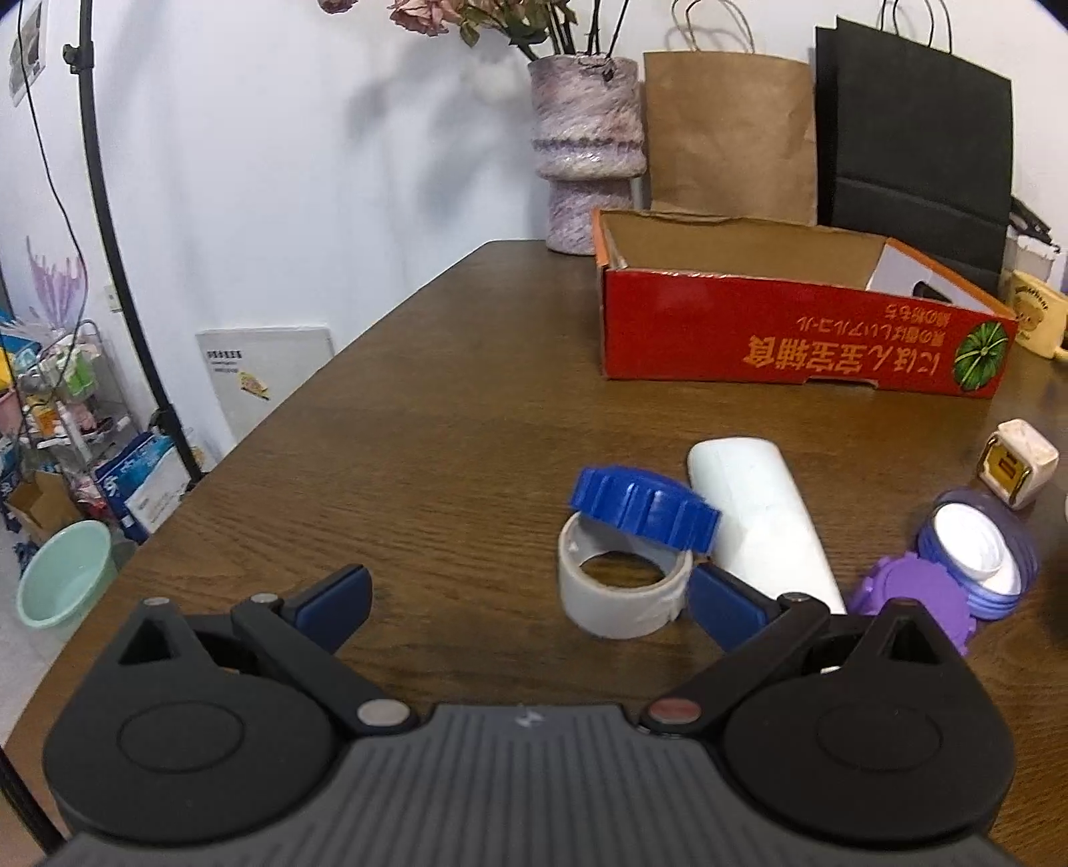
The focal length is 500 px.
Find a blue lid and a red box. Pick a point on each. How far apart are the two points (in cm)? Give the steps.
Blue lid: at (644, 506), depth ≈ 15.0 cm
Red box: at (794, 334), depth ≈ 26.4 cm
Gap across the image ≈ 15.0 cm
Depth gap = 26.4 − 15.0 = 11.4 cm
Distance = √(gap across the image² + depth gap²) = √(15.0² + 11.4²) = 18.8 cm
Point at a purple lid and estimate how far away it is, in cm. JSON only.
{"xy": [930, 583], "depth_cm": 13.5}
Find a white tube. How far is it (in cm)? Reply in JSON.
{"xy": [761, 519], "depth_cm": 17.2}
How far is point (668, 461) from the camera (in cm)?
23.5
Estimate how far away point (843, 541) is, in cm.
18.0
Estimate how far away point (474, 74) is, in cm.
54.1
